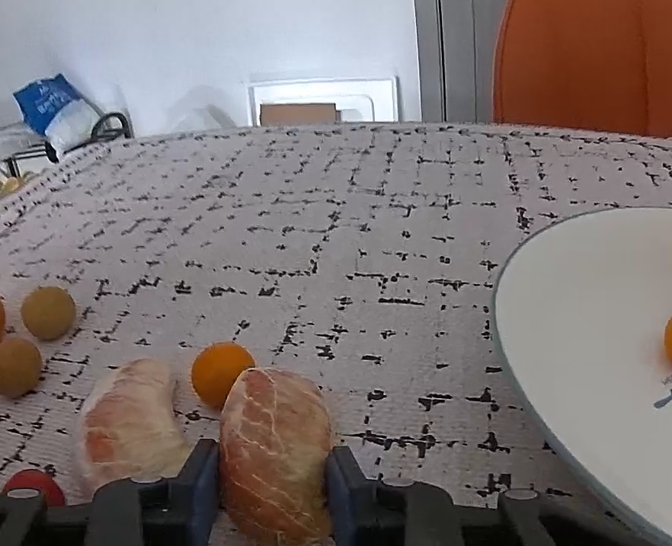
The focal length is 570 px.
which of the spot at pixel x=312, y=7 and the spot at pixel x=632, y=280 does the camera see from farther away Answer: The spot at pixel x=312, y=7
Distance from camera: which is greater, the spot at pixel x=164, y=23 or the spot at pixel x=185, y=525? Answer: The spot at pixel x=164, y=23
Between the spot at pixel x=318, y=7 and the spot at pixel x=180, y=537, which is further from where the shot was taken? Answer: The spot at pixel x=318, y=7
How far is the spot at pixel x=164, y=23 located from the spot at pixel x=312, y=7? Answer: Approximately 0.49 m
